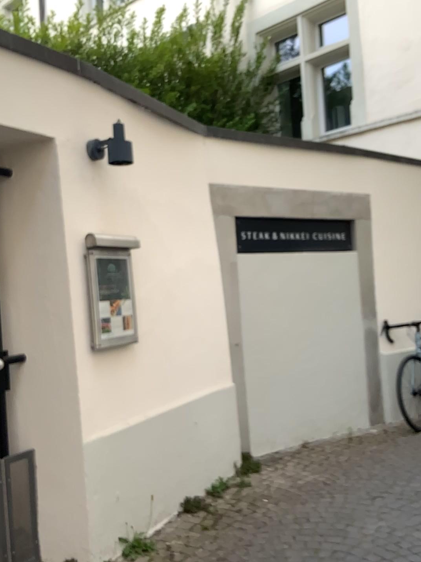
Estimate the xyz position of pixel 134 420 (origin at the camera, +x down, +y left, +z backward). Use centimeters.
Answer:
(77, 42, -347)

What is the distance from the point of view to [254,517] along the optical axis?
3645 millimetres

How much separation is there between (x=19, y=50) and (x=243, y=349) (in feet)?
9.09

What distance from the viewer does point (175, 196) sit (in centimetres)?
424

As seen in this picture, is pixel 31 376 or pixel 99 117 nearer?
pixel 31 376

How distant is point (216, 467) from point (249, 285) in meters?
1.44

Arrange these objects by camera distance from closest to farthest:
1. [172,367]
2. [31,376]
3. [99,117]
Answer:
[31,376], [99,117], [172,367]

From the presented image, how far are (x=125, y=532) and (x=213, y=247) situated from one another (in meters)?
2.16

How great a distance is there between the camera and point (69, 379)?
3.07 meters

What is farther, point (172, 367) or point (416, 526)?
point (172, 367)

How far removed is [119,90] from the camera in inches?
147

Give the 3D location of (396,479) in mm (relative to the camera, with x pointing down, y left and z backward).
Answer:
(1310, -1226, -4153)

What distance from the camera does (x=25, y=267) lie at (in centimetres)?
321

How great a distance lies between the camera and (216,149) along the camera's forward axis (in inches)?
186

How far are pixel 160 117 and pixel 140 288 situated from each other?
3.92 feet

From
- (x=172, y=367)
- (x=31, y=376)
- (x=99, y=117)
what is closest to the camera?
(x=31, y=376)

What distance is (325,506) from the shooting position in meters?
3.76

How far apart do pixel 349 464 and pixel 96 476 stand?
214 cm

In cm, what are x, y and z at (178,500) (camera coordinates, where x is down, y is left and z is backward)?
(135, 20, -388)

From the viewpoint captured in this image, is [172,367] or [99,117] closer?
[99,117]

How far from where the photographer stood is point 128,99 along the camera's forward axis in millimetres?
3806

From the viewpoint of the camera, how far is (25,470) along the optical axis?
3.15 metres

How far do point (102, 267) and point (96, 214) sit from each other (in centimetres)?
28
